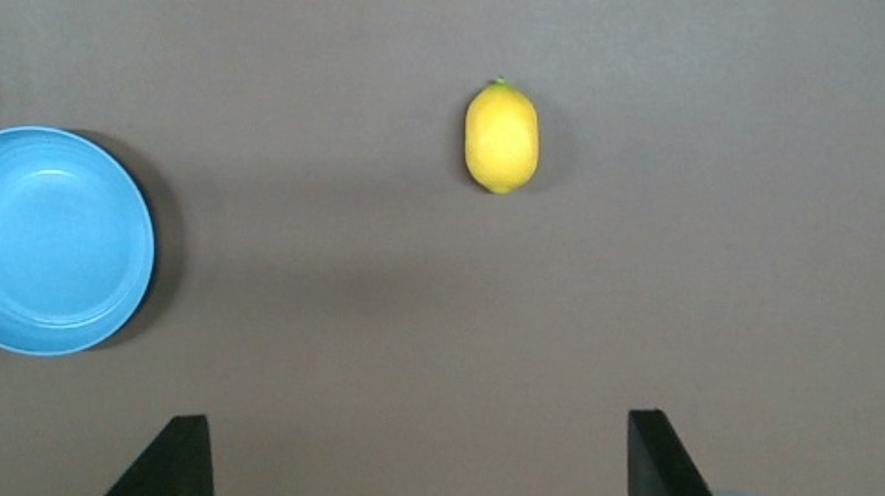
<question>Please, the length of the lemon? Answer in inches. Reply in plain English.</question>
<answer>close to 3.6 in</answer>
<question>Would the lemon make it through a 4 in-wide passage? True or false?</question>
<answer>true</answer>
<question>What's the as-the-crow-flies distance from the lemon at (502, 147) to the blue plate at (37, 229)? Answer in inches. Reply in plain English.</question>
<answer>Somewhere around 16.4 in.</answer>
